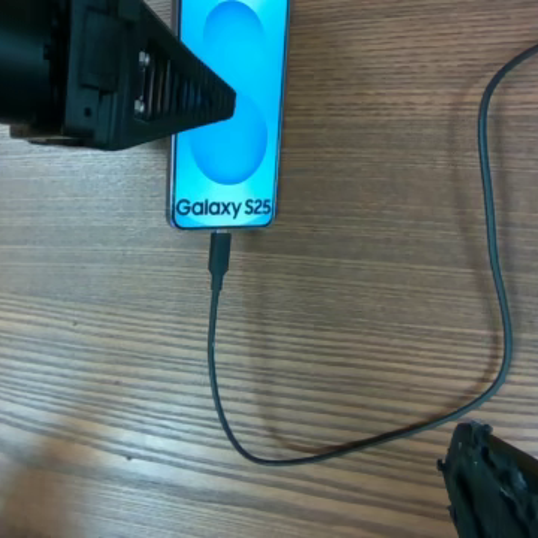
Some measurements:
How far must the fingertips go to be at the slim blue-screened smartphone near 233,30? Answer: Distance from the claw tips to the slim blue-screened smartphone near 233,30 is estimated at 22.6 centimetres.
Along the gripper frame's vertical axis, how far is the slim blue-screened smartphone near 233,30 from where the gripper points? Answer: The up/down move of the end effector in its own frame that lines it up with the slim blue-screened smartphone near 233,30 is 7.9 centimetres up.
